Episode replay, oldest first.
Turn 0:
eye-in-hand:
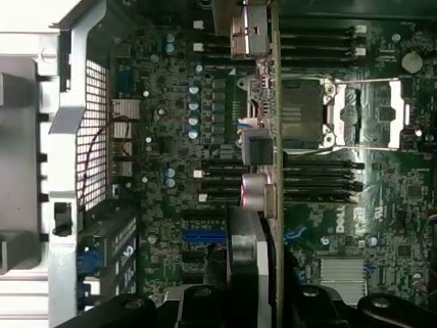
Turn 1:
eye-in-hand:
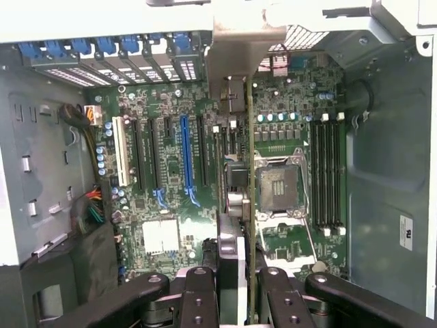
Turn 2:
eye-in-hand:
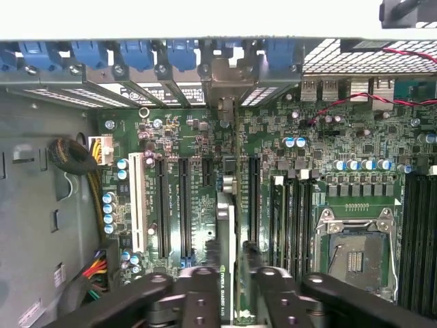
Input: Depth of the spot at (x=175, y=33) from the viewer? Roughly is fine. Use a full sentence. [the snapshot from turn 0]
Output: The z-distance from the camera to the spot at (x=175, y=33) is 14 inches.
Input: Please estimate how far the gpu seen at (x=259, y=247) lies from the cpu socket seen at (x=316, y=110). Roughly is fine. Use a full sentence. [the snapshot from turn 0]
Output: The vector from the gpu seen at (x=259, y=247) to the cpu socket seen at (x=316, y=110) has a length of 11 inches.
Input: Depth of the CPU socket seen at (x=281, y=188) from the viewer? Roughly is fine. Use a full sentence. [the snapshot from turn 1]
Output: The z-distance from the camera to the CPU socket seen at (x=281, y=188) is 14 inches.
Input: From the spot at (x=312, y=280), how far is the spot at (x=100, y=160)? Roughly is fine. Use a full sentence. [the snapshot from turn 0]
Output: The spot at (x=100, y=160) lies at a distance from the spot at (x=312, y=280) of about 9 inches.
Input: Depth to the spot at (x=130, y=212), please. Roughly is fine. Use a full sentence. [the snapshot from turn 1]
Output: The spot at (x=130, y=212) sits 14 inches from the camera.
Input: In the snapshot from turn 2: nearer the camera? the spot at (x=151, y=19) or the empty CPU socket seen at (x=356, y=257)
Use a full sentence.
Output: Comparing the spot at (x=151, y=19) and the empty CPU socket seen at (x=356, y=257), the smaller distance from the camera belongs to the spot at (x=151, y=19).
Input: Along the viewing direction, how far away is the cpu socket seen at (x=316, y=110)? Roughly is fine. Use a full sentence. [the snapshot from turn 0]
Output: The cpu socket seen at (x=316, y=110) sits 15 inches from the camera.
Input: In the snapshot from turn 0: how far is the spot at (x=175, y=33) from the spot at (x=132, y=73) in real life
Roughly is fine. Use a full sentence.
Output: distance from the spot at (x=132, y=73) to the spot at (x=175, y=33) is roughly 2 inches
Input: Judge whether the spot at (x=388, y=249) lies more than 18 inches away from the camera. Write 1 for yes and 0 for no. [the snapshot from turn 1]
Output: 0
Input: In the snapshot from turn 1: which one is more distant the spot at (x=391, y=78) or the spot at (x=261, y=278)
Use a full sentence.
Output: Between the spot at (x=391, y=78) and the spot at (x=261, y=278), the more distant from the lens is the spot at (x=391, y=78).
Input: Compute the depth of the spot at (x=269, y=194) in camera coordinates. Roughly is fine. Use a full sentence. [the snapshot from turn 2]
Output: The photo places the spot at (x=269, y=194) at a depth of 9 inches.
